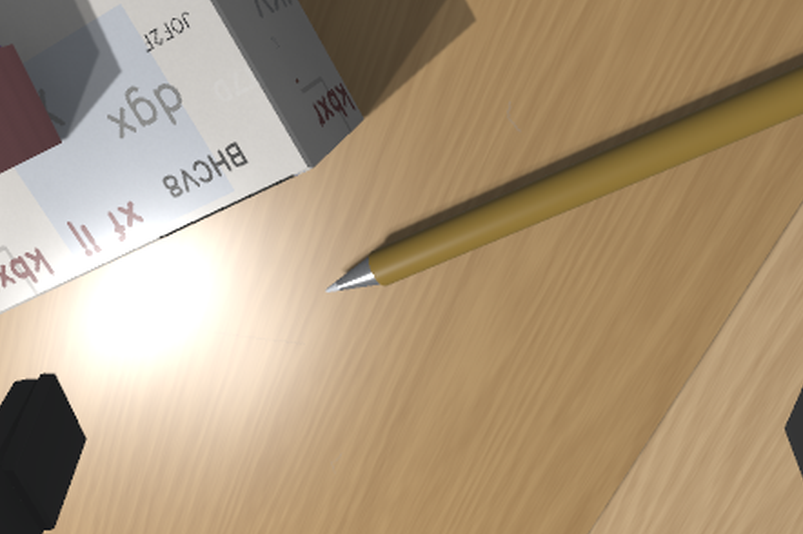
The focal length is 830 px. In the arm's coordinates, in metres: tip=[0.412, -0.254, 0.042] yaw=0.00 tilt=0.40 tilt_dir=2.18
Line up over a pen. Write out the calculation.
Pen: at (631, 162)
Going straight down, the gripper lands at: (522, 178)
Gap right in the picture ~ 0.027 m
Gap up in the picture ~ 0.010 m
Picture right, in the arm's axes = (cos(yaw), sin(yaw)) = (cos(0.00), sin(0.00)) = (1.000, 0.000)
Picture up, in the arm's axes = (-sin(yaw), cos(yaw)) = (0.000, 1.000)
Move = gap right * picture right + gap up * picture up = 0.027 * (1.000, 0.000) + 0.010 * (0.000, 1.000) = (0.027, 0.010) m
Target = tip + move = (0.412, -0.254) + (0.027, 0.010) = (0.439, -0.244) m
Distance to move = sqrt(0.027**2 + 0.010**2) = 0.029 m
Lined up to begin with (within 0.02 m)? 0.029 >= 0.02, so no
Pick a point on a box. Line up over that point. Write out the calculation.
Box: at (128, 91)
Going straight down, the gripper lands at: (522, 178)
Gap right in the picture ~ -0.083 m
Gap up in the picture ~ 0.028 m
Picture right, in the arm's axes = (cos(yaw), sin(yaw)) = (cos(0.00), sin(0.00)) = (1.000, 0.000)
Picture up, in the arm's axes = (-sin(yaw), cos(yaw)) = (0.000, 1.000)
Move = gap right * picture right + gap up * picture up = -0.083 * (1.000, 0.000) + 0.028 * (0.000, 1.000) = (-0.083, 0.028) m
Target = tip + move = (0.412, -0.254) + (-0.083, 0.028) = (0.329, -0.226) m
Distance to move = sqrt((-0.083)**2 + 0.028**2) = 0.088 m
Lined up to begin with (within 0.02 m)? 0.088 >= 0.02, so no
